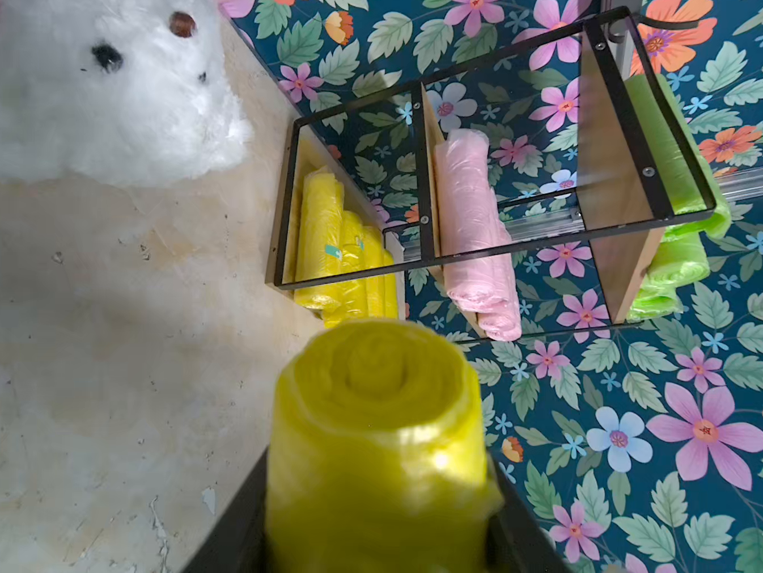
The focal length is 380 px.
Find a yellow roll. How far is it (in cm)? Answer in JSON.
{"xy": [382, 491], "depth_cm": 6.1}
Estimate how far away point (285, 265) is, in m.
0.403
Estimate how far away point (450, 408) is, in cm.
6.5
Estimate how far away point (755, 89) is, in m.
0.529
